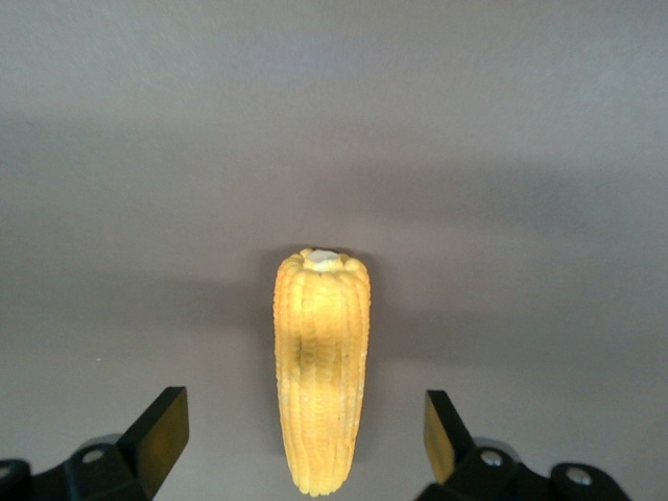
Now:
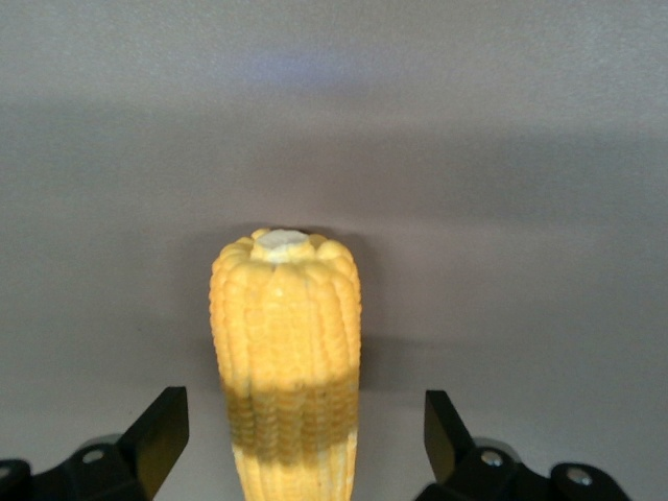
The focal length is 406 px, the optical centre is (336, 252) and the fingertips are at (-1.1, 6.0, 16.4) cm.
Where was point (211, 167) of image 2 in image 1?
[270, 197]
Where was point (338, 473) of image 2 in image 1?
[351, 413]
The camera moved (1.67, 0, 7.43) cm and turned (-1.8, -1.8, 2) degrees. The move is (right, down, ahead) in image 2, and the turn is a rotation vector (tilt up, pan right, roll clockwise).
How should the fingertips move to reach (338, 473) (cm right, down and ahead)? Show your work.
Same point in image 1: (351, 413)
Lens distortion: small
Without the rotation = (351, 413) rotated by (1.8, 1.8, -2) degrees = (369, 398)
Parallax in y = 398 − 473 = -75 px
Pixels from centre = 398 − 252 = 146 px
Depth = (focal length × move down − pixels from centre × move ahead) ÷ parallax = (406 × 0 − 146 × 7.43) ÷ (-75) = (0 − 1084.78) ÷ (-75) = -1084.78 ÷ (-75) = 14.5 cm
Right of the camera = (x − centre x) × depth ÷ focal length = (338 − 336) × 14.5 ÷ 406 = 0.1 cm
Down from the camera = (y − centre y) × depth ÷ focal length = (473 − 252) × 14.5 ÷ 406 = 7.9 cm
From the fingertips = (right, down, depth) − fingertips = (0.1, 7.9, 14.5) − (-1.1, 6.0, 16.4) = (1.2, 1.9, -1.9) cm
Would the fingertips close on that exact spot? maybe
